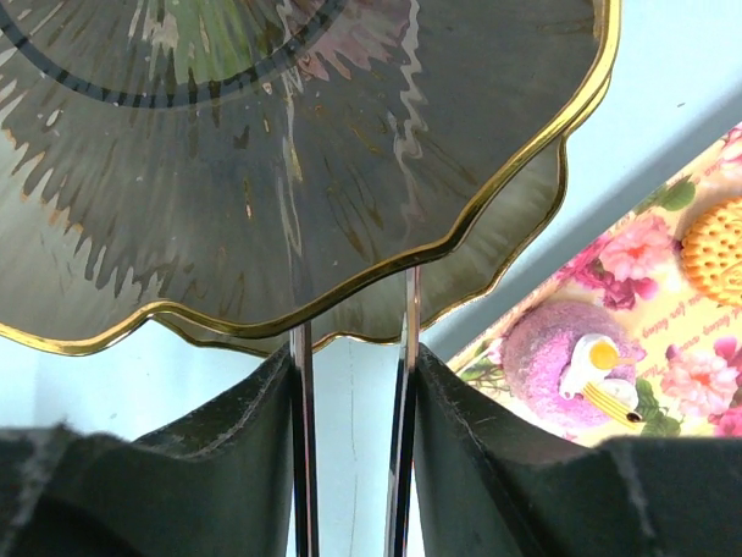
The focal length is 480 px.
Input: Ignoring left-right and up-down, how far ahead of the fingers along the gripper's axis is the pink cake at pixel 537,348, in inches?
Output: Approx. 1.0 in
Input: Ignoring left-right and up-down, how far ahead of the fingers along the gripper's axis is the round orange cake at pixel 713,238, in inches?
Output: Approx. 2.4 in
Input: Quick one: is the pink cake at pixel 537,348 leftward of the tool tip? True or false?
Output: False
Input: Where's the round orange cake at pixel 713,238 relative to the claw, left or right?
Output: Right
